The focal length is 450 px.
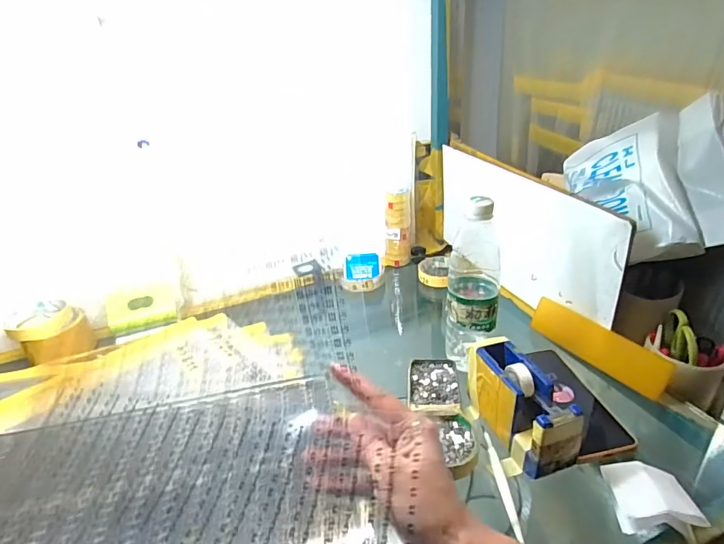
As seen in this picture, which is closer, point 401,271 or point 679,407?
point 679,407

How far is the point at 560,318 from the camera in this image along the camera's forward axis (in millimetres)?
634

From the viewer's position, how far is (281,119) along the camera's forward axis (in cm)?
97.8

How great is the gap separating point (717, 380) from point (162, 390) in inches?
29.37

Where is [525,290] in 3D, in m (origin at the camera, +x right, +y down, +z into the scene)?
(0.264, 0.029, 0.721)

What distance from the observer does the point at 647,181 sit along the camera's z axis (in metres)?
0.55

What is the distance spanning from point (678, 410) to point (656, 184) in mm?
270

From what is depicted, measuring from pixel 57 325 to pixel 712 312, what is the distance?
89.6 cm

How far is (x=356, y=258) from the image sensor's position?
0.82 metres

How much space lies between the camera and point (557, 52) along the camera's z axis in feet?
2.50

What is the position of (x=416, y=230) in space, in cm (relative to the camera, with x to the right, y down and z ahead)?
(11.8, -8.9, 96.2)

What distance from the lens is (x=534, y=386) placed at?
0.45m

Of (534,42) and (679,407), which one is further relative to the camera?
(534,42)

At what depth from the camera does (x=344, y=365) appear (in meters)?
0.34

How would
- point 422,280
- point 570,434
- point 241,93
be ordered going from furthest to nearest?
point 241,93
point 422,280
point 570,434

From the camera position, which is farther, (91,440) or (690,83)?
(690,83)

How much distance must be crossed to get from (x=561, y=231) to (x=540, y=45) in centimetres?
40.2

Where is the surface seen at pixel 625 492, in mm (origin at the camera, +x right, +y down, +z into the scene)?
(235, 196, 400)

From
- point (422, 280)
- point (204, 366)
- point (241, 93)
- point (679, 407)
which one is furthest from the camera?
point (241, 93)

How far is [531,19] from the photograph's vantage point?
806mm

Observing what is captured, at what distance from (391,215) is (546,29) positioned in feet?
1.36

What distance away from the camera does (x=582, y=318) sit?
1.989 ft

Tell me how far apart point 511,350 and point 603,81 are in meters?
0.46
